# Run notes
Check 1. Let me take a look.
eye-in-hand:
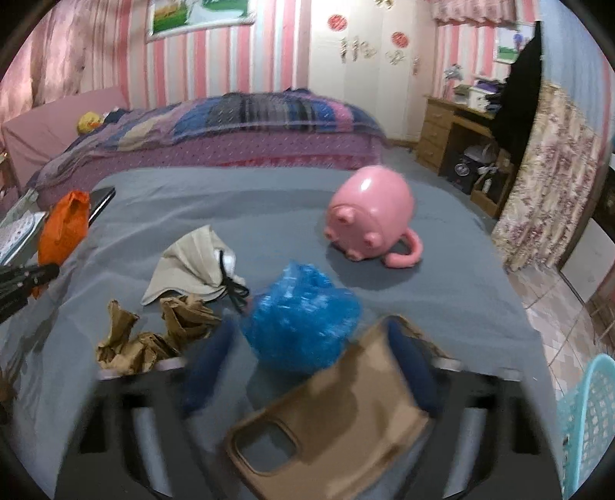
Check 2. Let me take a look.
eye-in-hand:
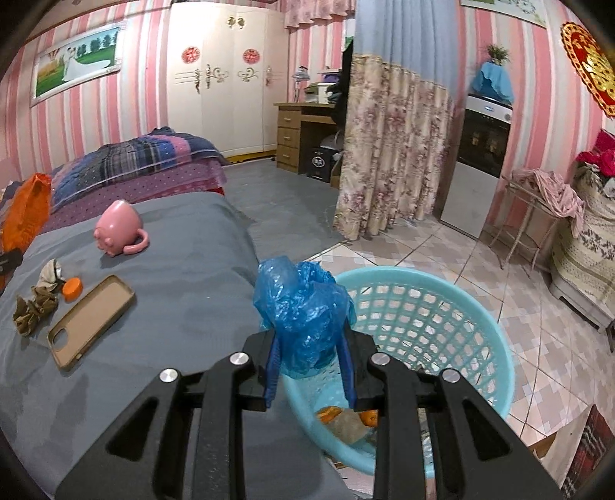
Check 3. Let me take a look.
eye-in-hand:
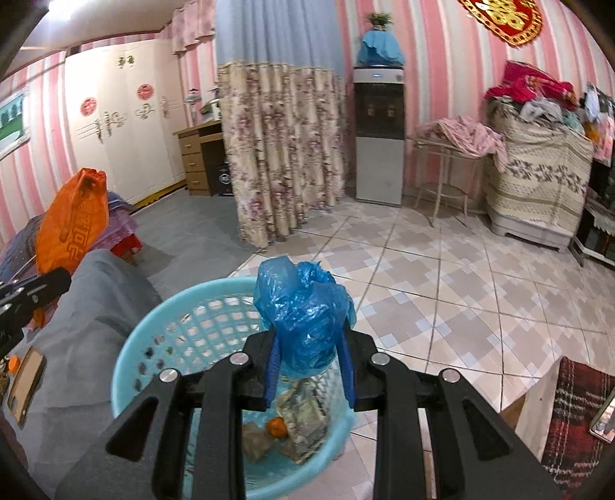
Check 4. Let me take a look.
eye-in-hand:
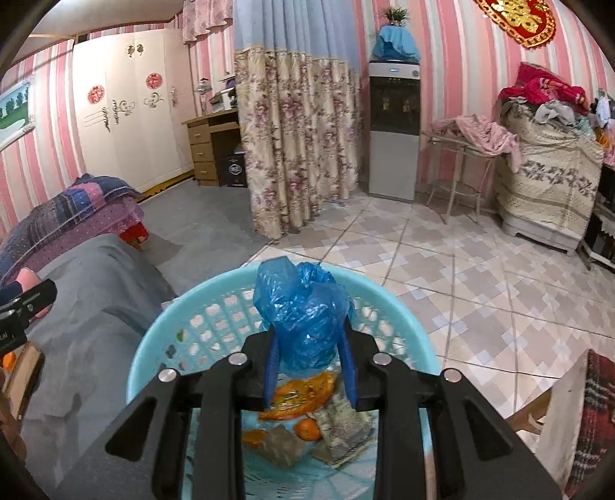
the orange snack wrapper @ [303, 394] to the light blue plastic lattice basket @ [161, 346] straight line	242 millimetres
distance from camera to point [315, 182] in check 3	1398 millimetres
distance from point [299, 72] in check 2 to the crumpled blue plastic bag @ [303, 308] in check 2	2623 millimetres
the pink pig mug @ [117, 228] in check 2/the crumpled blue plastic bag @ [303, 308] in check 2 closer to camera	the crumpled blue plastic bag
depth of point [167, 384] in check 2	55 millimetres
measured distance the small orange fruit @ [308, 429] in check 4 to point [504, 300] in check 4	985 millimetres
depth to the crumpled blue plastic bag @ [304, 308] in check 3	95 millimetres
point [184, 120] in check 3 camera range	2449 millimetres
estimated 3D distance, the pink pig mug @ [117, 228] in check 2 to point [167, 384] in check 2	347 millimetres
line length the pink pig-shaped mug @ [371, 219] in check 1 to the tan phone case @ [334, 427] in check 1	155 millimetres
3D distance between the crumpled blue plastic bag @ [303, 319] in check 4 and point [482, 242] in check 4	1456 millimetres
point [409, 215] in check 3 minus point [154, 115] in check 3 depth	-524 millimetres
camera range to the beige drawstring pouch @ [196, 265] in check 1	176 millimetres
